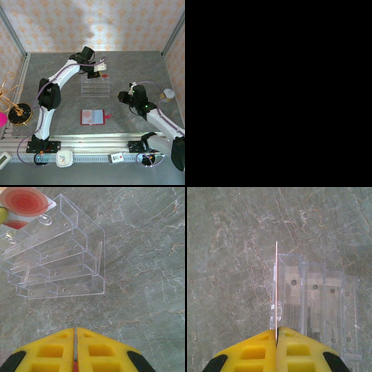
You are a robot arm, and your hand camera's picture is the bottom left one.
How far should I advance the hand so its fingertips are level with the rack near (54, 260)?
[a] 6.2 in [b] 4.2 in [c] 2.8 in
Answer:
[a] 6.2 in
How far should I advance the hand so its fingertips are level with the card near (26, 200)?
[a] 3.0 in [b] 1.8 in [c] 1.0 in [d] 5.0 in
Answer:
[d] 5.0 in
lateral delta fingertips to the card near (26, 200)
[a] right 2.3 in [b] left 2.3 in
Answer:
[b] left 2.3 in
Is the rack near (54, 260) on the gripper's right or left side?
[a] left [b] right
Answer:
[a] left
